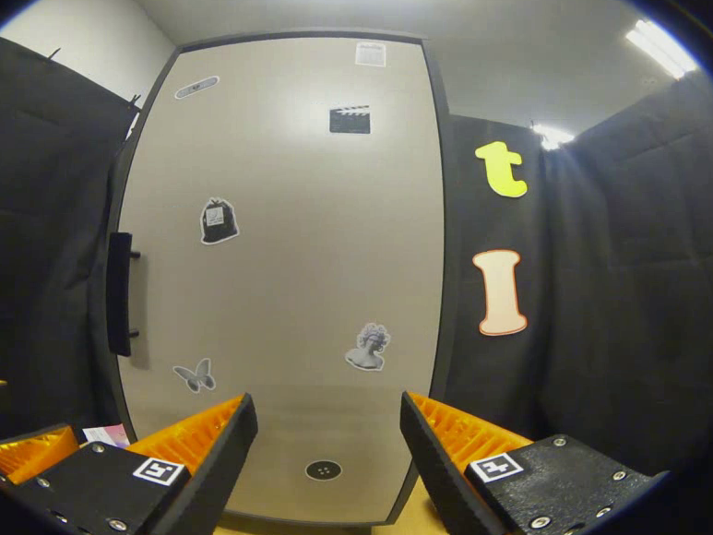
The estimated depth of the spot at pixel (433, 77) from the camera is 11.3 inches.
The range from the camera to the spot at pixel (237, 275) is 10.7 inches.
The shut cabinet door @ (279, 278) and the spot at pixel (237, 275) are 1.7 inches apart.
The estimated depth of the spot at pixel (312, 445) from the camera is 10.8 inches.
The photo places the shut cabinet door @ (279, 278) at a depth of 10.8 inches.
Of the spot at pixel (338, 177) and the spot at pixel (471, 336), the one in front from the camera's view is the spot at pixel (338, 177).
